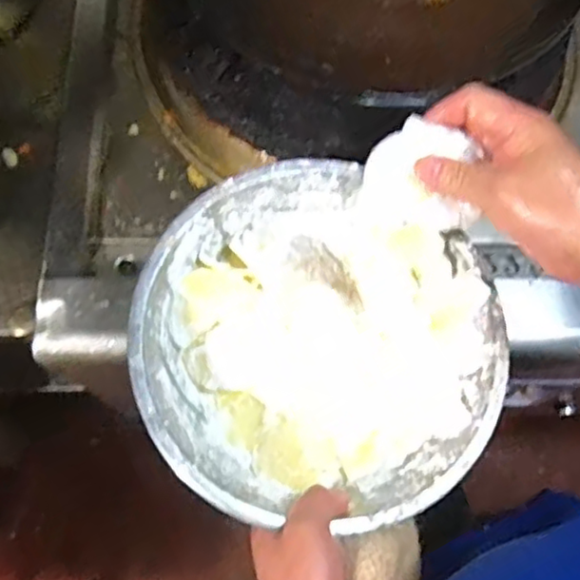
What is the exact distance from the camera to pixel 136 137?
0.777m

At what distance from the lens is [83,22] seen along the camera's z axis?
0.785 metres

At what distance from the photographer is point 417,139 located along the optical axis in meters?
0.420

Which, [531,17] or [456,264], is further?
[531,17]

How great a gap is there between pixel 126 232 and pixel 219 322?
262 millimetres

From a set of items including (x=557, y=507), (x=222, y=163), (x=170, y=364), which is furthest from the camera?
(x=222, y=163)

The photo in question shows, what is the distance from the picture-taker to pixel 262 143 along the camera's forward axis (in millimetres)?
698

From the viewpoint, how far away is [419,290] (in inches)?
20.80

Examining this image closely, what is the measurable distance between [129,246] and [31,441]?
87.9 cm

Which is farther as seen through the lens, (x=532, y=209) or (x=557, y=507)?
(x=557, y=507)

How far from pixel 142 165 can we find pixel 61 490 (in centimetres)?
94.6

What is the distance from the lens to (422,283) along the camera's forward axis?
52.6 centimetres

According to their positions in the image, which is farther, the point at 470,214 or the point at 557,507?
the point at 557,507

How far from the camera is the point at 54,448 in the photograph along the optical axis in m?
1.464

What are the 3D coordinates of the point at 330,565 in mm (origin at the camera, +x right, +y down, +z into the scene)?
(25, 168, 411)

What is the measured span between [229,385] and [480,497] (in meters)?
1.103

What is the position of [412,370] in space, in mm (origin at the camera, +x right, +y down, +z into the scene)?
(95, 63, 524)

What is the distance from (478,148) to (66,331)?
0.430 meters

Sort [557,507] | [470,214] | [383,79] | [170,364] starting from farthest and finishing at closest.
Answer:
[383,79] > [557,507] > [170,364] > [470,214]

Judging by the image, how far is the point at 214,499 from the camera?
442 mm

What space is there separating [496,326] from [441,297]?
0.158ft

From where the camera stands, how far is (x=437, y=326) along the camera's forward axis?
0.528 m

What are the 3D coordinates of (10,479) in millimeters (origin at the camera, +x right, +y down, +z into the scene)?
(-575, 391, 1401)
